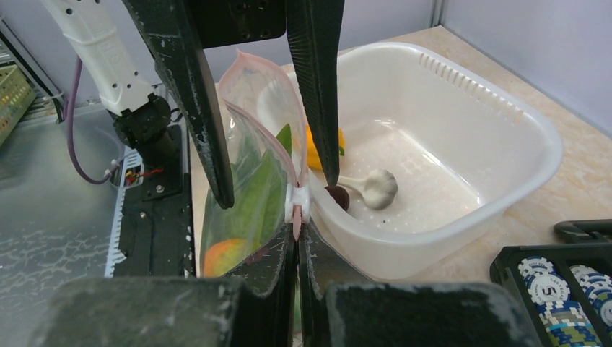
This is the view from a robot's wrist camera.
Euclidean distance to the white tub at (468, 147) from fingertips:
15.9 inches
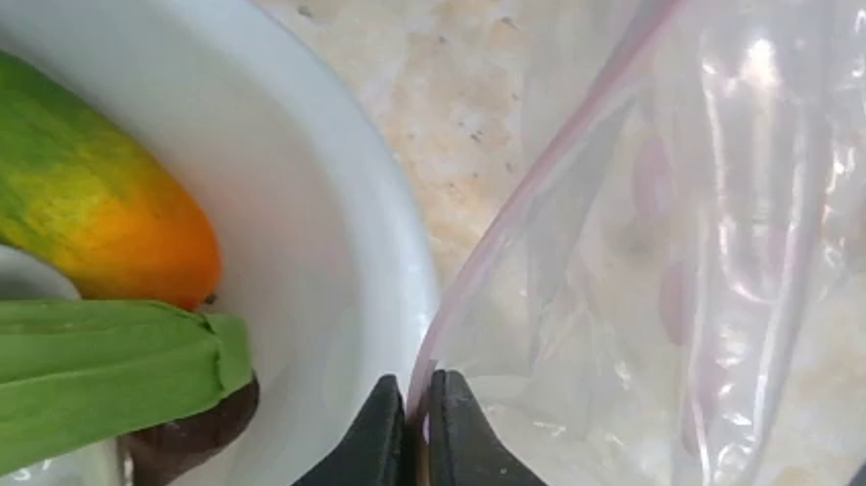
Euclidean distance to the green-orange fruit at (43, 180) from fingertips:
6.2 inches
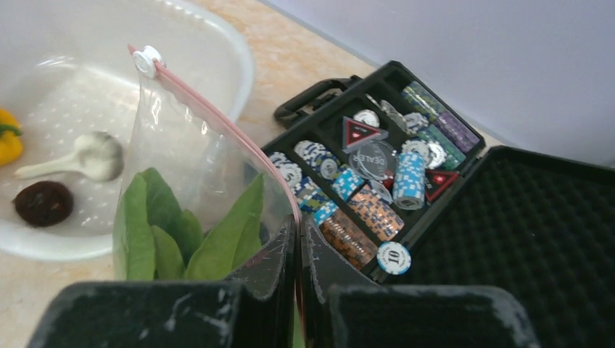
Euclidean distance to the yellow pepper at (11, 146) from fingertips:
15.6 inches
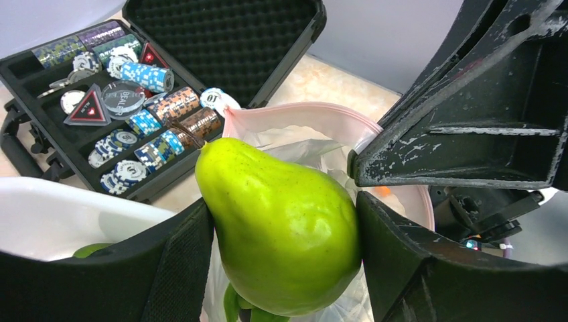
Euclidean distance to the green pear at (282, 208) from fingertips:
1.3 inches
